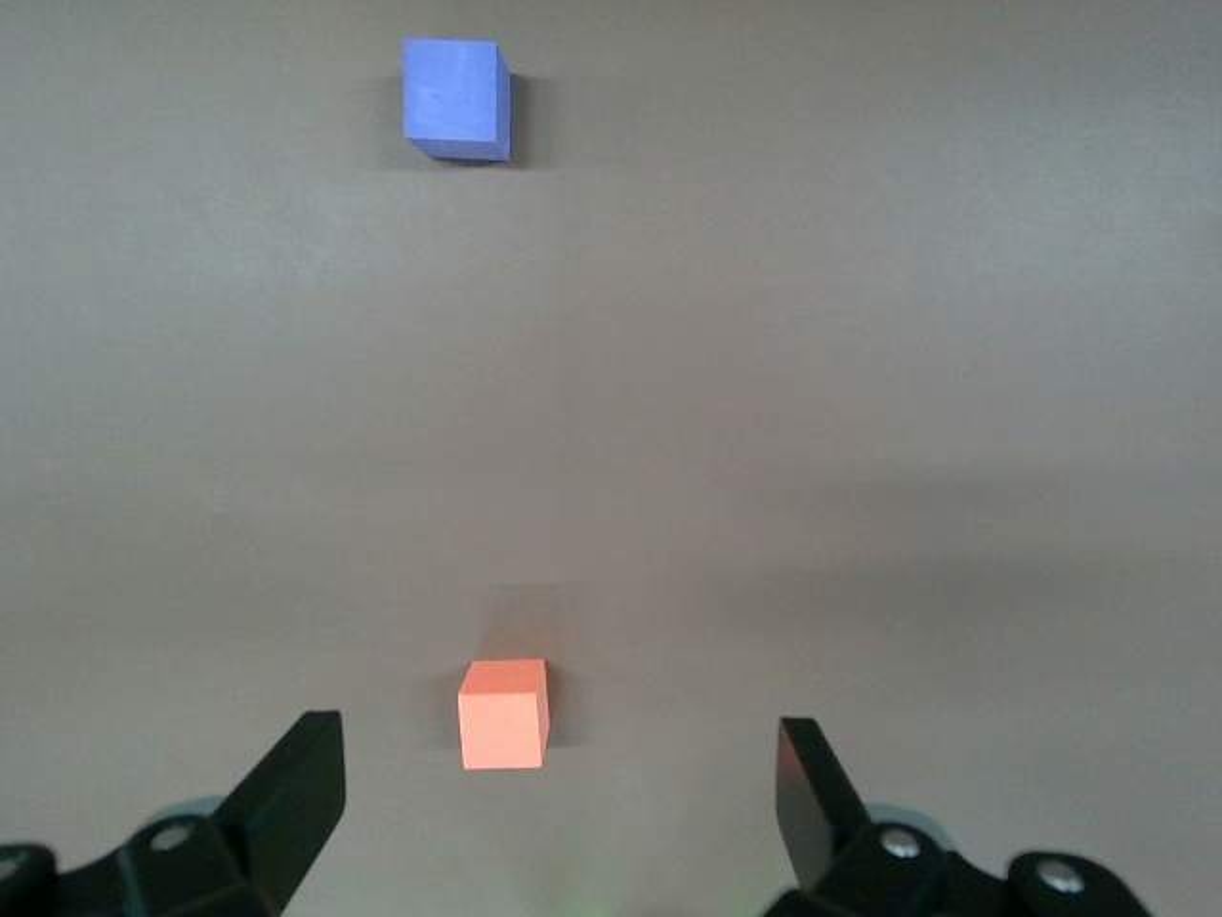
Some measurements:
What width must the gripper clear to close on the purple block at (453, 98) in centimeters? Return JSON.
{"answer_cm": 7.0}
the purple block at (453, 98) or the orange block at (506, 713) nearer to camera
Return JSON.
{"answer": "purple block"}
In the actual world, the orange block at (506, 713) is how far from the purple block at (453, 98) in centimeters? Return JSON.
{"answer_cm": 43.5}
